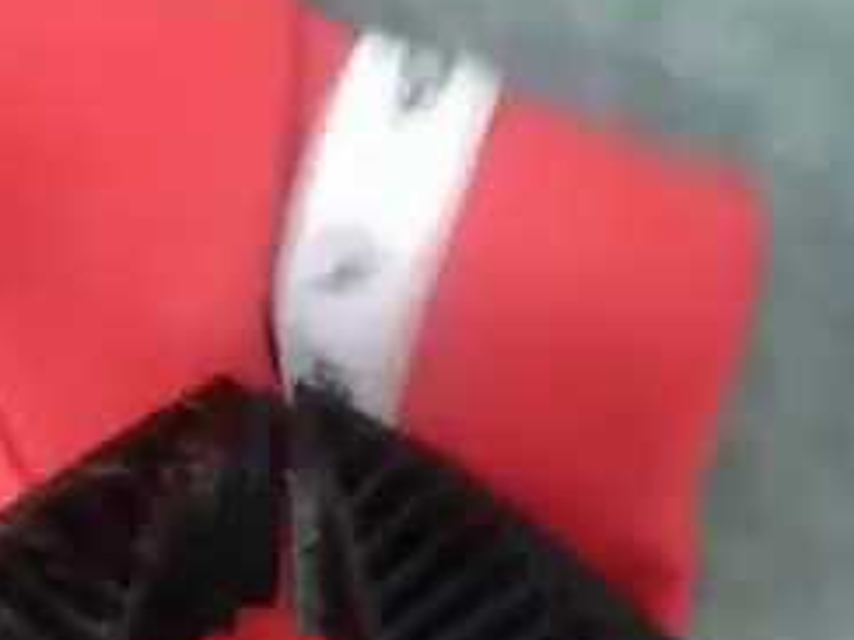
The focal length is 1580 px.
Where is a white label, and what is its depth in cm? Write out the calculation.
Position in the image: (376, 215)
Endpoints: (317, 384), (425, 51)
Span in pixels = sqrt((425 - 317)^2 + (384 - 51)^2) = 350 px
Real span ≈ 2.7 cm
Depth = focal length * real span / span in pixels = 1580 * 2.7 / 350 = 12.2 cm
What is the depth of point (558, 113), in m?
0.118
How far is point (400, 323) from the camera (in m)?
0.121
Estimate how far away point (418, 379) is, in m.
0.123
